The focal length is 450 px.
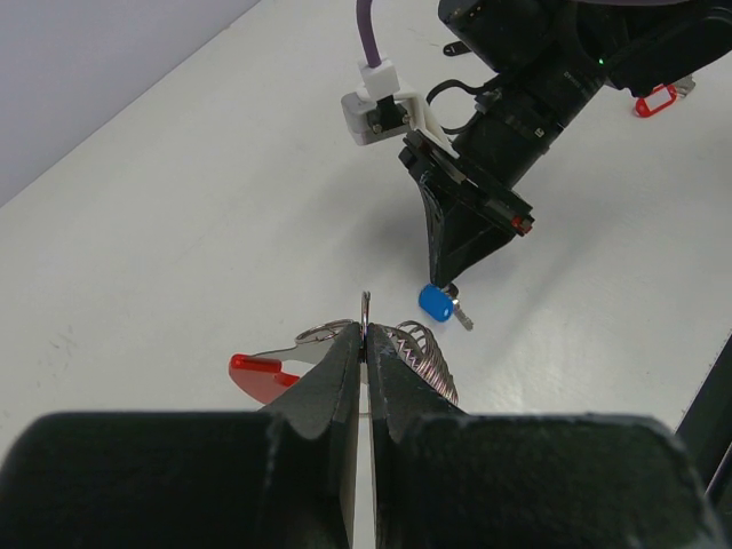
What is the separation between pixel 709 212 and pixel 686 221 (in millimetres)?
23

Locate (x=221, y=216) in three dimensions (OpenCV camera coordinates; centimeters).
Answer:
(-15.9, -7.0, 48.3)

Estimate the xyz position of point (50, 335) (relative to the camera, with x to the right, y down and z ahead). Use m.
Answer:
(-0.320, 0.054, 0.447)

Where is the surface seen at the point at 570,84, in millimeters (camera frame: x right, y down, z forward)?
(127, -124, 280)

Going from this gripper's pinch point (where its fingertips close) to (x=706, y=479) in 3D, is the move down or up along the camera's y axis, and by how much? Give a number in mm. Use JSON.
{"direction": "down", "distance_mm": 122}

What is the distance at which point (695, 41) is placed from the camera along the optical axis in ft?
0.764

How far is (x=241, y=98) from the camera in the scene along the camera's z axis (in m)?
0.564

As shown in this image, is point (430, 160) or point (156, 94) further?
point (156, 94)

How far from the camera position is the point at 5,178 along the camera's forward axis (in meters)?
0.529

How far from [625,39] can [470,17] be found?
0.088 metres

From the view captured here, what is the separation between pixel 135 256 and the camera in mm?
476

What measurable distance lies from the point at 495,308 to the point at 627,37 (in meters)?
0.216

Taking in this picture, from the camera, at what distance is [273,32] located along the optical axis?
0.617 meters

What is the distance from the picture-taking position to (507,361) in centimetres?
36.7

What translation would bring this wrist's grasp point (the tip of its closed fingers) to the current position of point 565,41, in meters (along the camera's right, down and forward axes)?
(0.118, -0.158, 0.112)

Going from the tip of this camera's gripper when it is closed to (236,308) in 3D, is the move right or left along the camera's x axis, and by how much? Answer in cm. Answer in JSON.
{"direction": "left", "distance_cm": 12.5}

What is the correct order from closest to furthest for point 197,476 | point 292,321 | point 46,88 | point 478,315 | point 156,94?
1. point 197,476
2. point 478,315
3. point 292,321
4. point 46,88
5. point 156,94

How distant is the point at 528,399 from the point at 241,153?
0.403 meters

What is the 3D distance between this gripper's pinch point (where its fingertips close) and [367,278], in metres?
0.274

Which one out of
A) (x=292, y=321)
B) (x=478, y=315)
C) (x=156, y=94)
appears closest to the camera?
(x=478, y=315)

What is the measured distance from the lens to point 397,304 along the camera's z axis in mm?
405

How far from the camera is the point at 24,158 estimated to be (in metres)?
0.534

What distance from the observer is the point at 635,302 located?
14.69 inches

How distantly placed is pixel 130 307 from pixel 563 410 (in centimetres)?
40.9

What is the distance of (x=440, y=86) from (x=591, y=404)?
0.372m

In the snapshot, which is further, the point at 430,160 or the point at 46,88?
the point at 46,88

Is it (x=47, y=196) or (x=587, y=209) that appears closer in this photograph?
(x=587, y=209)
